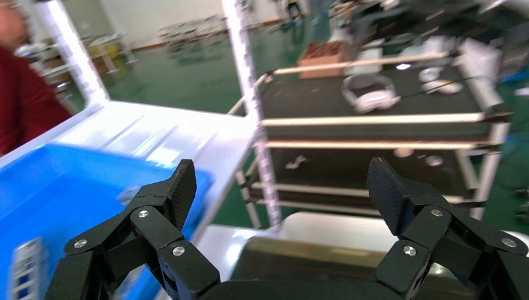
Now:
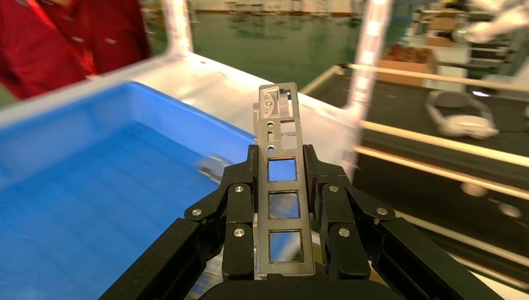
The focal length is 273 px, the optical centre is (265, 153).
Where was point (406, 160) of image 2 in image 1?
[332, 143]
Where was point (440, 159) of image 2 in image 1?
[358, 134]
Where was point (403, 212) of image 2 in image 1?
[350, 187]
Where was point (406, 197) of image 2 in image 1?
[351, 174]
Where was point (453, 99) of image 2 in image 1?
[362, 81]
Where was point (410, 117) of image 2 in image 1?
[330, 104]
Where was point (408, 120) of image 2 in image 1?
[329, 107]
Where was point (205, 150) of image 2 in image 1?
[124, 184]
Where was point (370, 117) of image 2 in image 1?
[296, 114]
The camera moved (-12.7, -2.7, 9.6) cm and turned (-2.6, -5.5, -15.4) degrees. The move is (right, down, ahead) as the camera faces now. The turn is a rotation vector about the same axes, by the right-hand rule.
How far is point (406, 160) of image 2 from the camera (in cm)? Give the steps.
Match in image 1: (332, 143)
Lens distortion: small
With the camera's turn undone = (332, 143) rotated by (2.6, 5.5, 15.4) degrees = (362, 153)
Parallax in x = 362 − 406 = -44 px
Pixels from centre = 362 − 265 = 97 px
Depth = (focal length × move right − pixels from centre × move ahead) / parallax = (273 × (-12.7) − 97 × 9.6) / (-44) = (-3467.1 − 931.2) / (-44) = -4398.3 / (-44) = 100.0 cm
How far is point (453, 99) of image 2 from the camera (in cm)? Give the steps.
Match in image 1: (362, 81)
Lens distortion: small
With the camera's turn undone = (362, 81) rotated by (2.6, 5.5, 15.4) degrees = (412, 98)
Parallax in x = 412 − 453 = -41 px
Pixels from centre = 412 − 265 = 147 px
Depth = (focal length × move right − pixels from centre × move ahead) / parallax = (273 × (-12.7) − 147 × 9.6) / (-41) = (-3467.1 − 1411.2) / (-41) = -4878.3 / (-41) = 119.0 cm
